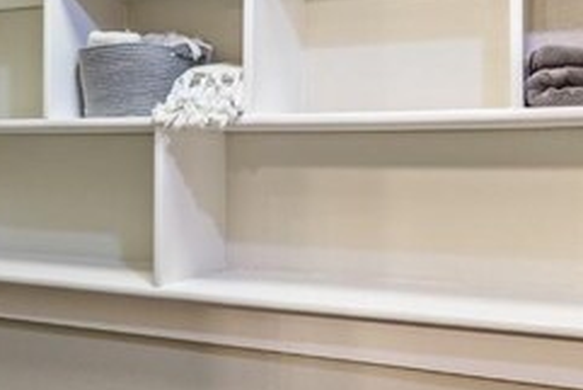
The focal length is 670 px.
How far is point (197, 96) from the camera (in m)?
1.206
